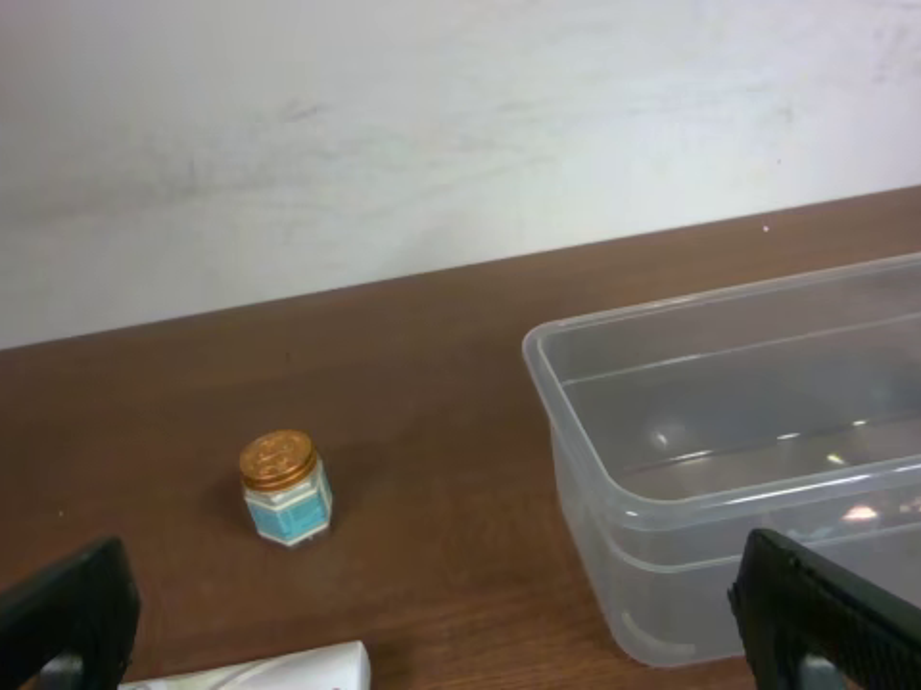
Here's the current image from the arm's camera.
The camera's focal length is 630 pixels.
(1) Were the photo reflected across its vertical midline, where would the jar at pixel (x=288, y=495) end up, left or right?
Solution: Right.
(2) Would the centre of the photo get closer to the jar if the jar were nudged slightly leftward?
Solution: No.
